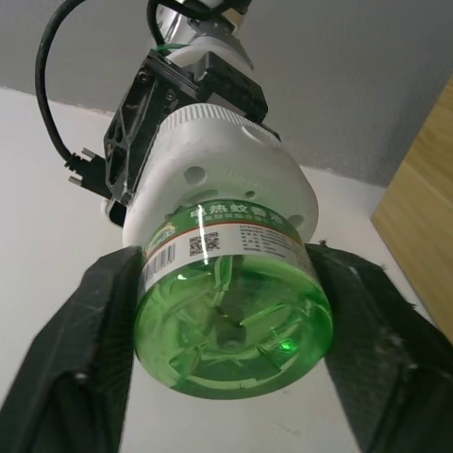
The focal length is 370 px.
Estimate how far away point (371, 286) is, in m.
0.070
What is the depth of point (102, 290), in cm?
7.2
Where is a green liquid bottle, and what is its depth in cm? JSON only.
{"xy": [235, 320], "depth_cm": 7.7}
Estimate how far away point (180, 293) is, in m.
0.073
